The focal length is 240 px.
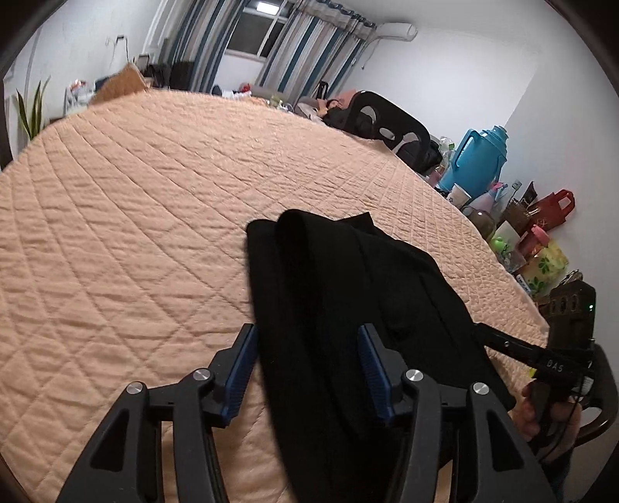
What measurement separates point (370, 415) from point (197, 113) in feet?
1.542

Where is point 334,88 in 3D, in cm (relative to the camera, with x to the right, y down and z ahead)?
(50.8, -310.1, 328.6)

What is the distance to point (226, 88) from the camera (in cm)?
290.4

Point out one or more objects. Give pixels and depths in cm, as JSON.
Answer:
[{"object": "blue thermos", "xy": [480, 159], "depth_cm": 56.6}, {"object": "black chair", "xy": [391, 128], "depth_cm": 70.3}, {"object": "peach quilted table cover", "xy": [135, 232], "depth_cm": 13.3}, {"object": "black pants", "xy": [348, 302], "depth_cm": 13.4}]

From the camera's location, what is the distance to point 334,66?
117.24 inches

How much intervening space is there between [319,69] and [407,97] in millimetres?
1725

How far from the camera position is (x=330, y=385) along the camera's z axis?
0.106 meters

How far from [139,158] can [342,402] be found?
27.8 cm

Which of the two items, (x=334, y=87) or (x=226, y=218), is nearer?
(x=226, y=218)

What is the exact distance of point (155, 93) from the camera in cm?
35.2

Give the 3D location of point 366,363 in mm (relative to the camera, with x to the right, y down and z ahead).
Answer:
(28, 45, 102)

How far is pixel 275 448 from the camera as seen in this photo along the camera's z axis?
89 millimetres

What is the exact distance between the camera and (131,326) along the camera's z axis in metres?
0.096

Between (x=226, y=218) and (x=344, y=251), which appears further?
(x=226, y=218)

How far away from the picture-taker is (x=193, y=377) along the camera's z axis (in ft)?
0.237

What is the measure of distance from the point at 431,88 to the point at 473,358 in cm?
318.8

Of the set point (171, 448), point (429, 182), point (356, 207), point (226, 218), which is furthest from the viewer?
point (429, 182)

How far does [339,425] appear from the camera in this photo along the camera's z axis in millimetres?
95
